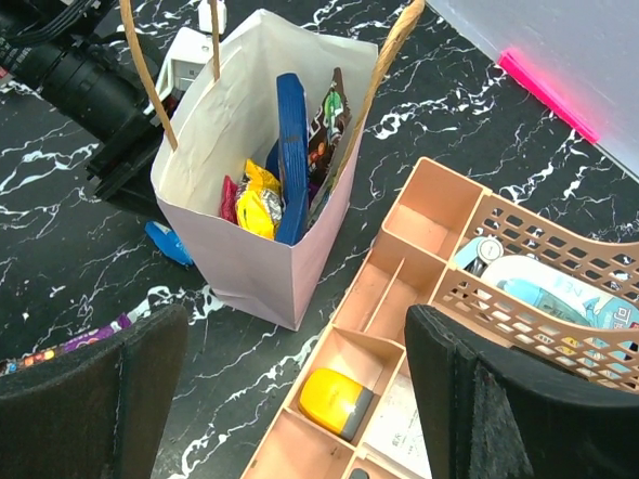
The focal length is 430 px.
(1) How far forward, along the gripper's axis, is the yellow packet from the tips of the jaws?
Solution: 14 centimetres
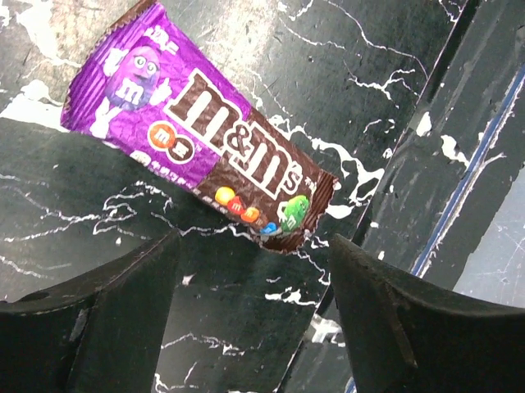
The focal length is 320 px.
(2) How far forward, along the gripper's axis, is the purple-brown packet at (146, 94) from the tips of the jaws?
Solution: 3 centimetres
